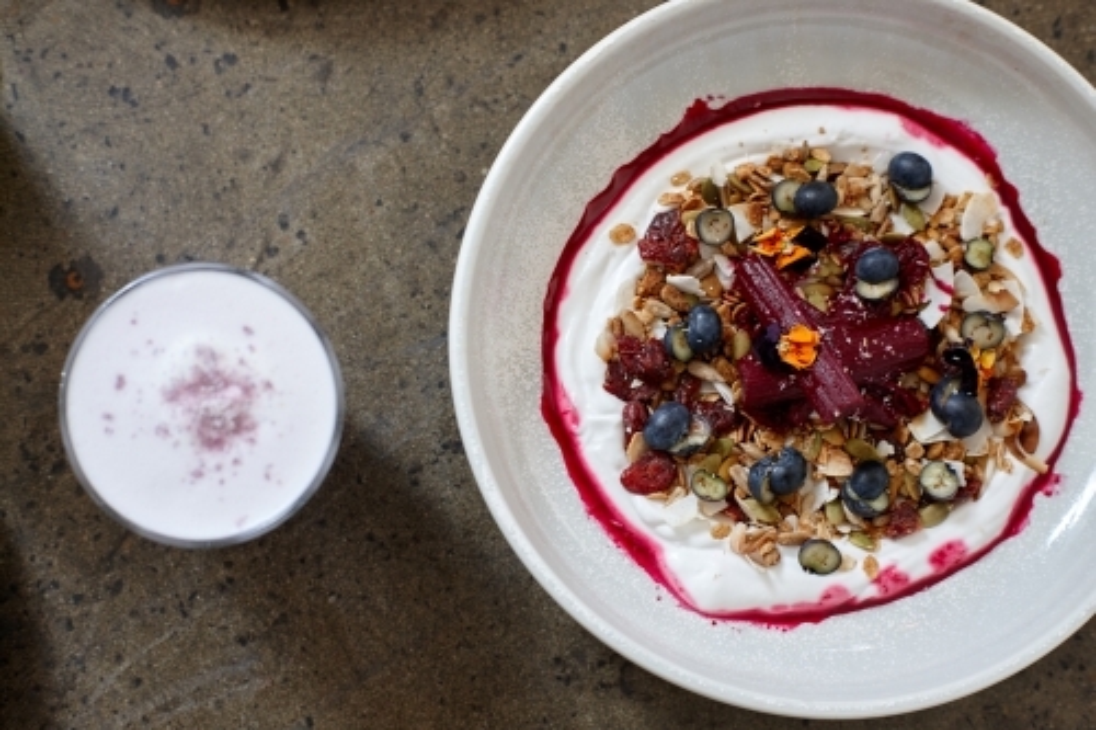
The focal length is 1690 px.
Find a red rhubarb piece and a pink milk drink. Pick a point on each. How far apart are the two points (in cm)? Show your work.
Red rhubarb piece: pixel (851, 351), depth: about 50.1 cm
Pink milk drink: pixel (202, 406), depth: about 48.6 cm
Gap in the image plane: about 19.0 cm
Depth gap = 50.1 - 48.6 = 1.5 cm
Total distance = sqrt(gap in the image plane^2 + depth gap^2) = sqrt(19.0^2 + 1.5^2) = 19.1 cm
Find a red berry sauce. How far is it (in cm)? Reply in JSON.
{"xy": [568, 413], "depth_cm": 51.7}
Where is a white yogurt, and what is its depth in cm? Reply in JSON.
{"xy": [603, 413], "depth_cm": 51.4}
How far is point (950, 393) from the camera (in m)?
0.503
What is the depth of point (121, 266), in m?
0.538
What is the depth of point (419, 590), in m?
0.538
